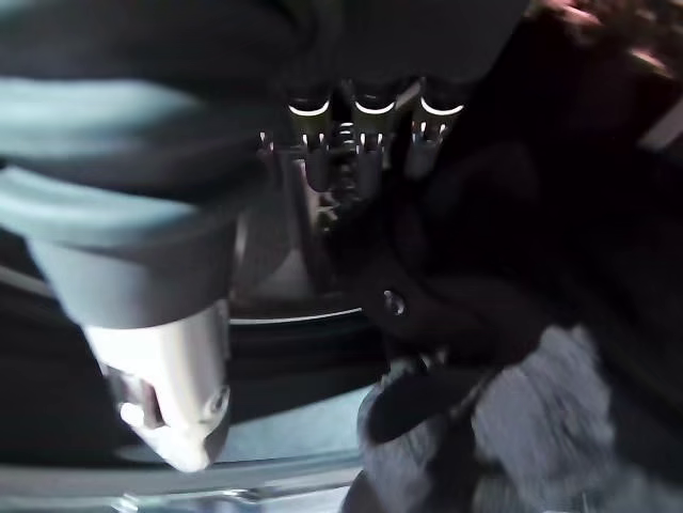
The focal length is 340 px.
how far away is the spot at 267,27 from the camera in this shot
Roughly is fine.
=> 5 centimeters
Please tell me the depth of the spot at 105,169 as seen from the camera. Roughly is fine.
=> 5 centimeters
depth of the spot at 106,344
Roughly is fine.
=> 7 centimeters
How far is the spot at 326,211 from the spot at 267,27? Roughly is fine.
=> 11 centimeters
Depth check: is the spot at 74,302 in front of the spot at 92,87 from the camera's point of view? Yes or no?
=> no
